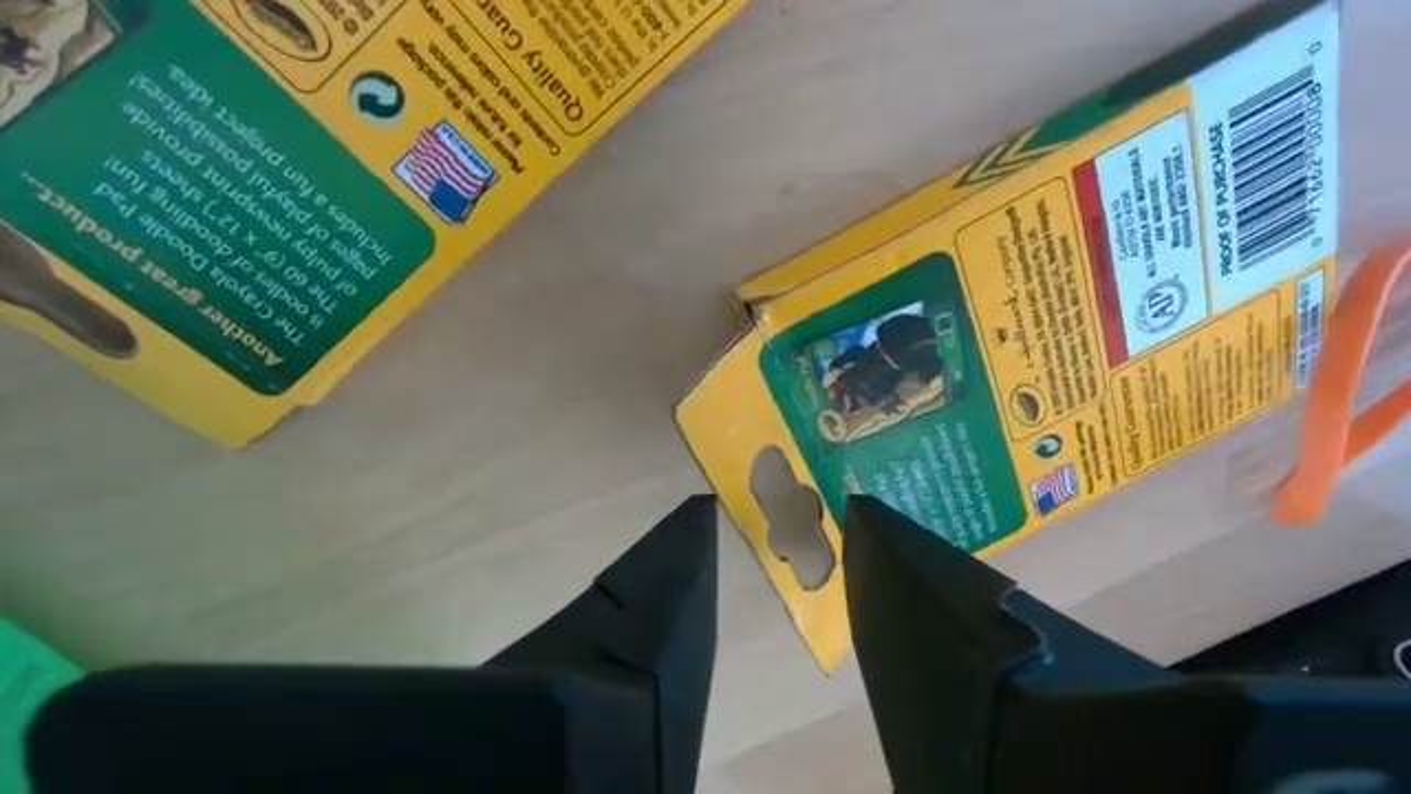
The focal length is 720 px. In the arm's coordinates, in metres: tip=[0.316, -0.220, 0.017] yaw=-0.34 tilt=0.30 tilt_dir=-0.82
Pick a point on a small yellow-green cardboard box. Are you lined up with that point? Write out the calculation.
Small yellow-green cardboard box: pixel (1054, 320)
Going straight down, the gripper lands at: (767, 509)
Error right in the image ≈ 0.049 m
Error up in the image ≈ 0.026 m
Image right, in the arm's axes = (cos(yaw), sin(yaw)) = (cos(-0.34), sin(-0.34)) = (0.943, -0.333)
Image up, in the arm's axes = (-sin(yaw), cos(yaw)) = (0.333, 0.943)
Move = error right · image right + error up · image up = 0.049 · (0.943, -0.333) + 0.026 · (0.333, 0.943) = (0.055, 0.008) m
Target = tip + move = (0.316, -0.220) + (0.055, 0.008) = (0.371, -0.212) m
Length of the move = √(0.055² + 0.008²) = 0.056 m
Lined up (within 0.02 m)? 0.056 ≥ 0.02, so no
